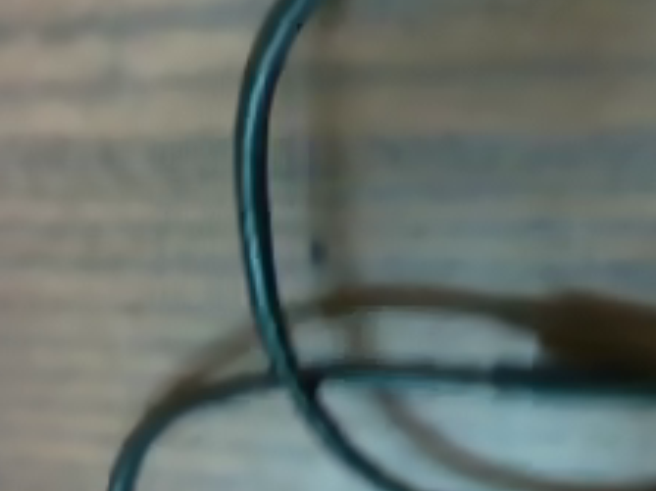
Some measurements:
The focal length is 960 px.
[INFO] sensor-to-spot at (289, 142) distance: 165 millimetres
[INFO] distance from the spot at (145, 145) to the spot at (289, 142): 26 millimetres
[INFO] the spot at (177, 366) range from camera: 190 millimetres
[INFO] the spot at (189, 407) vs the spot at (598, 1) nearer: the spot at (598, 1)
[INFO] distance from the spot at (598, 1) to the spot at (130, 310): 102 millimetres
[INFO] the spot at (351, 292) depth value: 173 millimetres
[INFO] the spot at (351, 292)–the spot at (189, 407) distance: 43 millimetres
